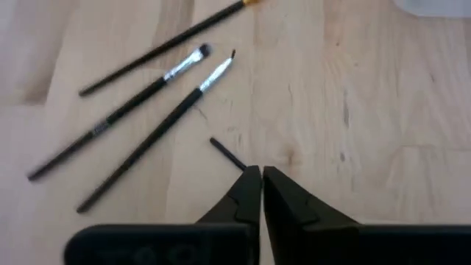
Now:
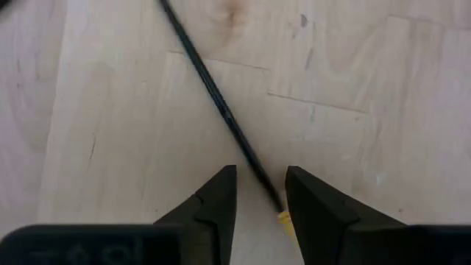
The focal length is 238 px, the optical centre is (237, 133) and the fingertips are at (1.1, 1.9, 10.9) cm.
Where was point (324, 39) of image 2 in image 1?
[360, 168]
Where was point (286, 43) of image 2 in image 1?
[334, 174]
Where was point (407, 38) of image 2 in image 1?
[419, 161]
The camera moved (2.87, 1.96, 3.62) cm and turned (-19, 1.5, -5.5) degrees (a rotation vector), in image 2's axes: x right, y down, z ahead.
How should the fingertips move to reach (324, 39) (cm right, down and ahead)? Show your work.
Match in image 1: (360, 168)
Lens distortion: small
Corrected for the turn = (360, 168) rotated by (19, -1.5, 5.5) degrees = (352, 100)
Disparity in y = 100 - 39 = 61 px
Pixels from centre = 100 - 133 = -33 px
Depth = (focal length * move down - pixels from centre * move ahead) / disparity = (238 * 1.96 - (-33) * 3.62) / 61 = (466.48 - (-119.46)) / 61 = 585.94 / 61 = 9.6 cm
Right of the camera = (x - centre x) * depth / focal length = (324 - 237) * 9.6 / 238 = 3.5 cm
Down from the camera = (y - centre y) * depth / focal length = (39 - 133) * 9.6 / 238 = -3.8 cm
Offset = (right, down, depth) - fingertips = (3.5, -3.8, 9.6) - (1.1, 1.9, 10.9) = (2.4, -5.7, -1.3) cm
Between the fingers? no
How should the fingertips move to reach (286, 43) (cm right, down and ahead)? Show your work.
Match in image 1: (334, 174)
Lens distortion: small
Corrected for the turn = (334, 174) rotated by (19, -1.5, 5.5) degrees = (326, 103)
Disparity in y = 103 - 43 = 60 px
Pixels from centre = 103 - 133 = -30 px
Depth = (focal length * move down - pixels from centre * move ahead) / disparity = (238 * 1.96 - (-30) * 3.62) / 60 = (466.48 - (-108.6)) / 60 = 575.08 / 60 = 9.6 cm
Right of the camera = (x - centre x) * depth / focal length = (286 - 237) * 9.6 / 238 = 2.0 cm
Down from the camera = (y - centre y) * depth / focal length = (43 - 133) * 9.6 / 238 = -3.6 cm
Offset = (right, down, depth) - fingertips = (2.0, -3.6, 9.6) - (1.1, 1.9, 10.9) = (0.9, -5.5, -1.3) cm
Between the fingers? no
